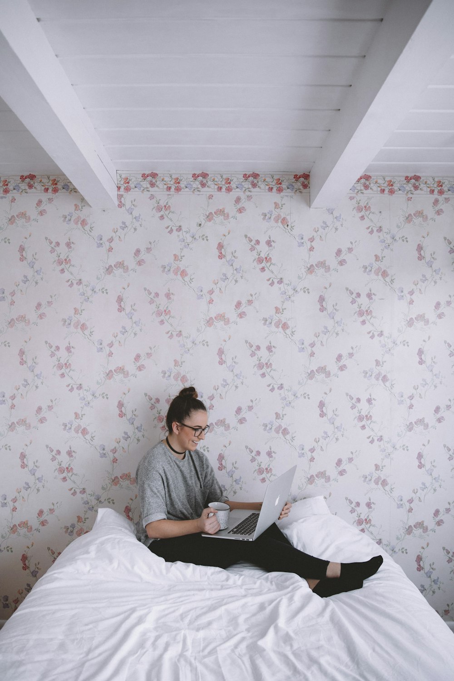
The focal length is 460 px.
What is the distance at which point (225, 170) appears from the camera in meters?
2.65

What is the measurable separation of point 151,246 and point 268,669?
208 cm

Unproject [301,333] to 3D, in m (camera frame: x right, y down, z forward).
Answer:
(0.43, -0.04, 2.64)

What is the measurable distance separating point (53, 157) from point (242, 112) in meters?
0.85

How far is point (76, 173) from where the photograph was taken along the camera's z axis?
7.16ft

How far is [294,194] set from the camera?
2.68m

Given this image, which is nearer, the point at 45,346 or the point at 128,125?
the point at 128,125

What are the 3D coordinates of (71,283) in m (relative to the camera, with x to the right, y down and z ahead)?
(-0.90, -0.33, 2.64)

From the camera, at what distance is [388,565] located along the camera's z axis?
1.93 m

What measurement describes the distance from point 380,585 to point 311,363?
1.21m

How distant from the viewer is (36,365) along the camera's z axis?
262 centimetres

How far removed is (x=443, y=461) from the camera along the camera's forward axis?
8.66 feet

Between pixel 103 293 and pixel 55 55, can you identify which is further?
pixel 103 293

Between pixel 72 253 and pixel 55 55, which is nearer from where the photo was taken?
pixel 55 55

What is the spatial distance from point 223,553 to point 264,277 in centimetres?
146

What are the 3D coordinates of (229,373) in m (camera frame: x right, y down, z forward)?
(0.01, 0.19, 2.62)

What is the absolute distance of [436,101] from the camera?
74.9 inches

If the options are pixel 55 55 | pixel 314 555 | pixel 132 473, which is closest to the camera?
pixel 55 55

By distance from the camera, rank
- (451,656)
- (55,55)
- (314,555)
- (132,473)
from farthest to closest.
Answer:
(132,473) > (314,555) > (55,55) > (451,656)

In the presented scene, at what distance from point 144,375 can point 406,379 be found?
1.50 m

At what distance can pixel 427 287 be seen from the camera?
268cm

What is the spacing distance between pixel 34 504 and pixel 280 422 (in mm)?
1466

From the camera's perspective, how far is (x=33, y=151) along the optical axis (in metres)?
2.38
